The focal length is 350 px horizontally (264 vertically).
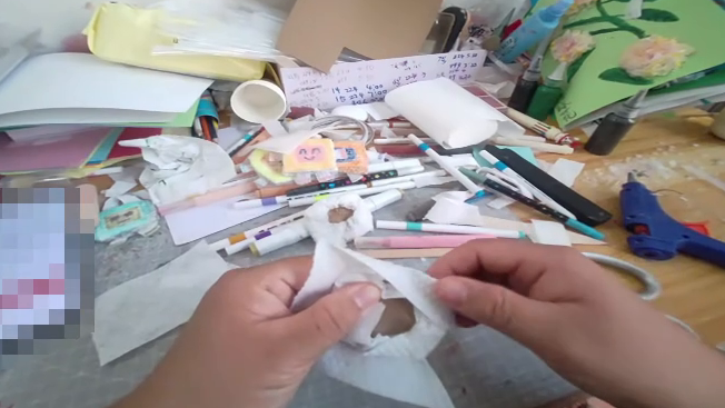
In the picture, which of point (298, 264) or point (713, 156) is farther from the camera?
point (713, 156)

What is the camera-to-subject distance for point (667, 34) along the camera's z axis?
0.334 metres

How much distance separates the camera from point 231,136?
0.445 m

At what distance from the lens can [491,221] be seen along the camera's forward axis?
33.6 cm

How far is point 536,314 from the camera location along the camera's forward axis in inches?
6.10

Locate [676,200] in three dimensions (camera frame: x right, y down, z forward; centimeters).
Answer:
(33.1, -0.6, 36.9)

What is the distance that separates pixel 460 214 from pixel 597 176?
196 mm

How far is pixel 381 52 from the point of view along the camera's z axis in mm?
445

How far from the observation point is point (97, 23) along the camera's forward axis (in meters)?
0.348

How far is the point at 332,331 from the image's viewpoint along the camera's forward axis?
0.167 m

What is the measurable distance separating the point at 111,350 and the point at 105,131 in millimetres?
323

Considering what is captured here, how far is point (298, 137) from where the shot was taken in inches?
13.64

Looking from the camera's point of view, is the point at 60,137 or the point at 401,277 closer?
the point at 401,277

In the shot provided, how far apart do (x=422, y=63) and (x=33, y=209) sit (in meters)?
0.488

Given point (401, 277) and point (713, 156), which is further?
point (713, 156)

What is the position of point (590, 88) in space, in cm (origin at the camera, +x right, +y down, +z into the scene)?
(28.9, -19.2, 40.2)

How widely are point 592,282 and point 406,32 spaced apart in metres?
0.479

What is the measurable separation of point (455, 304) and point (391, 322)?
0.038 m

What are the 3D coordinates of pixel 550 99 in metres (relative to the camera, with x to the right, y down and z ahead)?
(0.262, -0.192, 0.447)

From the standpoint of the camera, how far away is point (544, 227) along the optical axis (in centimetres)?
33.5

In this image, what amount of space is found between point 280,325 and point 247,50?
0.391 metres
